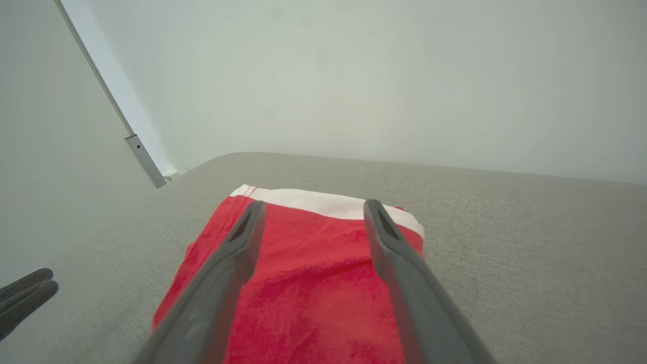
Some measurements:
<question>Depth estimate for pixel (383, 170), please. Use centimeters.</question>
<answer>~36.8 centimeters</answer>
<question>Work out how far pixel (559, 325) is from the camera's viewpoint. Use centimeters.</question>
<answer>~14.2 centimeters</answer>
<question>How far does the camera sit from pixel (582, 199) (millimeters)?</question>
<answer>~228 millimeters</answer>
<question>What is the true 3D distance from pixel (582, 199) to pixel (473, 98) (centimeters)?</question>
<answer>~24.5 centimeters</answer>
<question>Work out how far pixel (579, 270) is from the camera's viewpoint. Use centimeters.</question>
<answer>~16.7 centimeters</answer>
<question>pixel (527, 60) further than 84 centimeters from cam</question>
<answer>no</answer>
